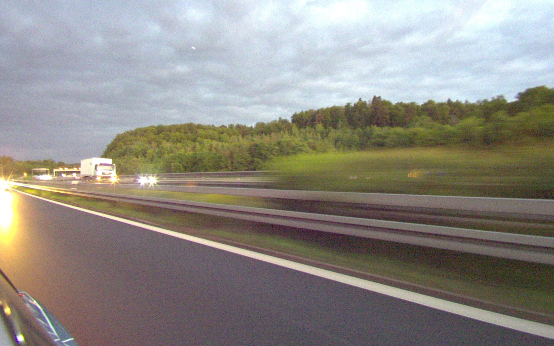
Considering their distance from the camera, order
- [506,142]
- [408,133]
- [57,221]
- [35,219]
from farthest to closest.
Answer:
[408,133] > [506,142] > [35,219] > [57,221]

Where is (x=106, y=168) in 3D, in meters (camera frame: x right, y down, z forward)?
(-26.11, -0.48, 45.32)

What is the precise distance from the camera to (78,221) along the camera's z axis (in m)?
9.75

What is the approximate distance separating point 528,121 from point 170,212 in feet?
190

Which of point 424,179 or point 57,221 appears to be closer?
point 424,179

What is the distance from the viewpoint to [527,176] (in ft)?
16.2

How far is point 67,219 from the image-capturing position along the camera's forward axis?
10345 millimetres

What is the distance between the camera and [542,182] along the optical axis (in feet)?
15.1

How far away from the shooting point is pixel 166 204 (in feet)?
31.4

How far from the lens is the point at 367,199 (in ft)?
16.3

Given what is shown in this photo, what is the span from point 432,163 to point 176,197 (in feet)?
25.6

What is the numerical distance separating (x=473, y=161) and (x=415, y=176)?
3.31 feet

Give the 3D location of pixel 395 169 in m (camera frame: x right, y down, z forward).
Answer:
(2.38, -0.05, 5.57)

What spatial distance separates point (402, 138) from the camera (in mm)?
66354

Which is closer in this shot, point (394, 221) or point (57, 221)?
point (394, 221)

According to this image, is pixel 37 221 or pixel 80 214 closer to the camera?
pixel 37 221

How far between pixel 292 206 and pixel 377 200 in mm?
2805

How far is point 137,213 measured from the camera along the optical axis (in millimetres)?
11329

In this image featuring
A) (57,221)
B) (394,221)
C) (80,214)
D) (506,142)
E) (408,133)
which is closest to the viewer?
(394,221)

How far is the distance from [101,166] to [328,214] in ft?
151

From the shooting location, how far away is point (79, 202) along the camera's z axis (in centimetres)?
1641

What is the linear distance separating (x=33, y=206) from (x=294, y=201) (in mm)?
16413

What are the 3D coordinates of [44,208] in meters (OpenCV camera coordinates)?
(-11.19, 1.76, 14.07)
